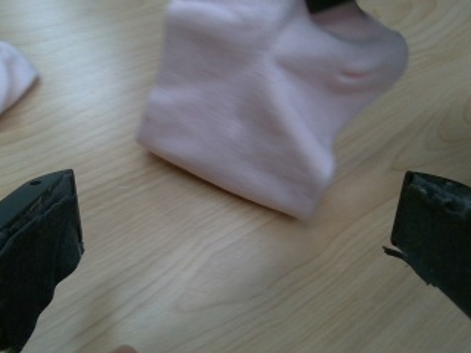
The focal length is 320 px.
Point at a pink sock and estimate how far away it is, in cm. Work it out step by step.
Pixel: (273, 71)
Edges: (165, 34), (345, 124)
Size in the image = sqrt((345 - 165)^2 + (124 - 34)^2) = 201 px
Real size: about 8.0 cm
Distance from the camera = focal length * real size / size in the image = 320 * 8.0 / 201 = 12.7 cm
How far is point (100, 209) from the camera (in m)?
0.134
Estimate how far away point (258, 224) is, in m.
0.136
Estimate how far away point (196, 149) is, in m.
0.135
